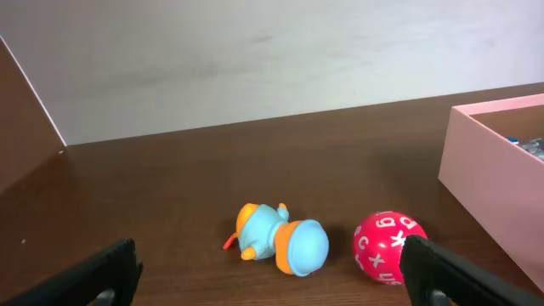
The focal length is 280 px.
Between the box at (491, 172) and the red ball, my fingertips are closest to the red ball.
Distance from the claw tips to the duck toy is estimated at 6.6 inches.
